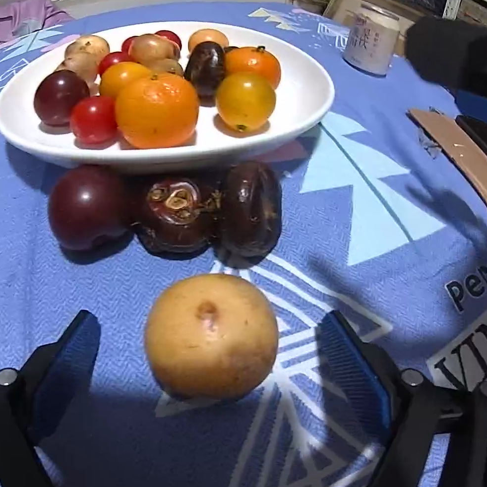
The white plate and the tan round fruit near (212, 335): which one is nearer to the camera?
tan round fruit
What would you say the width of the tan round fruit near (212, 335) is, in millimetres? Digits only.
43
